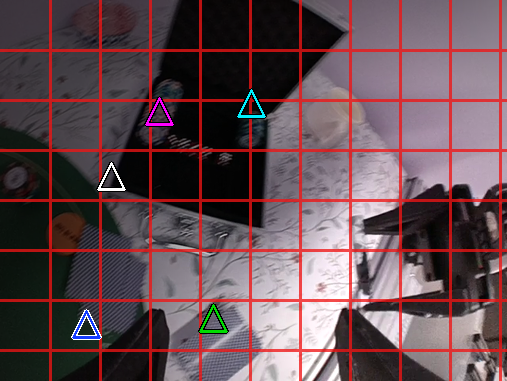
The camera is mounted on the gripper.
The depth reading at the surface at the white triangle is 11.1 inches.
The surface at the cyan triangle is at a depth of 16.8 inches.
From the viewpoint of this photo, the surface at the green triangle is 11.7 inches away.
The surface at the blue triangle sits 8.9 inches from the camera.
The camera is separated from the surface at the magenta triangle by 13.2 inches.
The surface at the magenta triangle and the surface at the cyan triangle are 6.1 inches apart.
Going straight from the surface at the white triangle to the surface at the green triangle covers 8.1 inches.
